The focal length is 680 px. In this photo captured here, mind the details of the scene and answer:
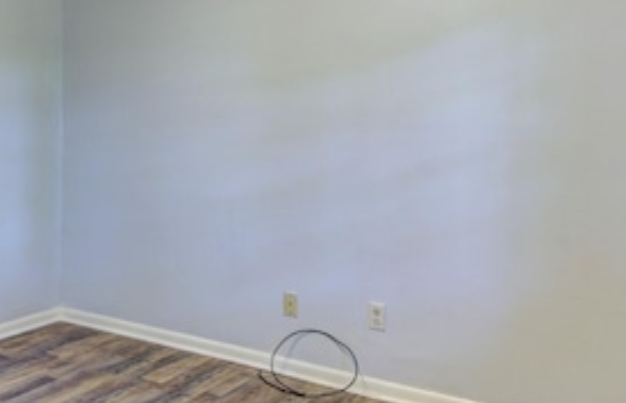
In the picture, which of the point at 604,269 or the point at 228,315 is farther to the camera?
the point at 228,315

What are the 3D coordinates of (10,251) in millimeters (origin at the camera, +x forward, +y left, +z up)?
(3822, 1791, -302)

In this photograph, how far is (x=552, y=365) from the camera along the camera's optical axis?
3.02 m

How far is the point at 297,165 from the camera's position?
344 cm

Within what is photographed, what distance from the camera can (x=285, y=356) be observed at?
3556 millimetres

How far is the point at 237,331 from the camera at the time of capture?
3.68 meters

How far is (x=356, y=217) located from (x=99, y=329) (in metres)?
1.80

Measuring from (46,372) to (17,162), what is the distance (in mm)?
1259

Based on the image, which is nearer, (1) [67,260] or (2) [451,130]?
(2) [451,130]

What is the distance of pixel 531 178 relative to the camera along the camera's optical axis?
2.99 meters

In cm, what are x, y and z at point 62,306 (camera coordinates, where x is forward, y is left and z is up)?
(420, 160, -67)

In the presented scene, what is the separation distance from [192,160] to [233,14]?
83cm

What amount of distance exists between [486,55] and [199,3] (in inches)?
61.1

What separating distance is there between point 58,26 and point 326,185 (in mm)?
2061

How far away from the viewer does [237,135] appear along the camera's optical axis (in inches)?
141

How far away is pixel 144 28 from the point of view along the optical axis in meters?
3.80

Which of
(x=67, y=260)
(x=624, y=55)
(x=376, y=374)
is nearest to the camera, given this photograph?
(x=624, y=55)

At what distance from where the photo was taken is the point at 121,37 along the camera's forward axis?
387 cm

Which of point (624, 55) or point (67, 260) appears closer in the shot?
point (624, 55)

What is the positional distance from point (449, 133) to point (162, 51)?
1.67 m

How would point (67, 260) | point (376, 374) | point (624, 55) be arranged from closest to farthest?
point (624, 55)
point (376, 374)
point (67, 260)

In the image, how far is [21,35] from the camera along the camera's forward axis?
3775 mm

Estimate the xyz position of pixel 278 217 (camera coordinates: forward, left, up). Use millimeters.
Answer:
(3520, 191, -73)
